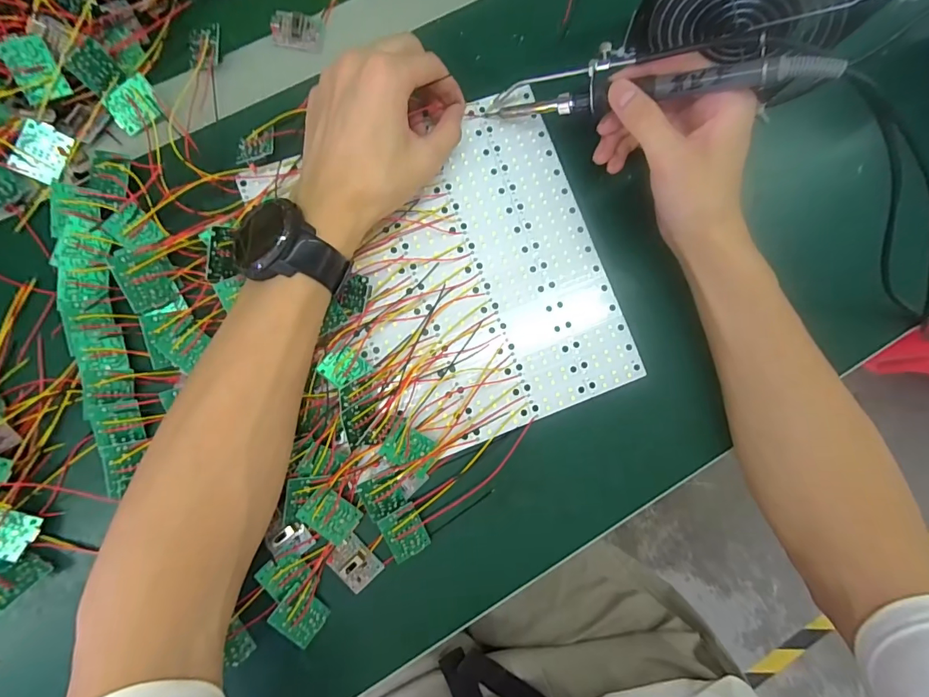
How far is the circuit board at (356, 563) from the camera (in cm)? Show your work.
Opposite edges: (337, 545), (371, 581)
Actual span across the view ≈ 3.3 cm
Span in pixels = √((371 − 337)² + (581 − 545)²) = 50 px
Focal length ≈ 460 px
Depth = focal length × actual span / span in pixels = 460 × 3.3 / 50 = 30.4 cm
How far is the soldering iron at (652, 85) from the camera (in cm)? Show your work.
Opposite edges: (503, 105), (842, 76)
Actual span across the view ≈ 22.4 cm
Span in pixels = √((842 − 503)² + (105 − 76)²) = 340 px
Depth = focal length × actual span / span in pixels = 460 × 22.4 / 340 = 30.3 cm
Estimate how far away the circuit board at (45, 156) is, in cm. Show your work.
Opposite edges: (53, 125), (29, 178)
Actual span across the view ≈ 3.8 cm
Span in pixels = √((53 − 29)² + (178 − 125)²) = 58 px
Depth = focal length × actual span / span in pixels = 460 × 3.8 / 58 = 30.1 cm
